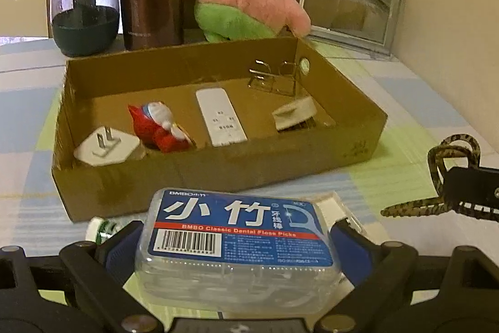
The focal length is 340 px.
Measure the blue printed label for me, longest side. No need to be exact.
70mm
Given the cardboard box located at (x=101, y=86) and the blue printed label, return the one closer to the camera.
The blue printed label
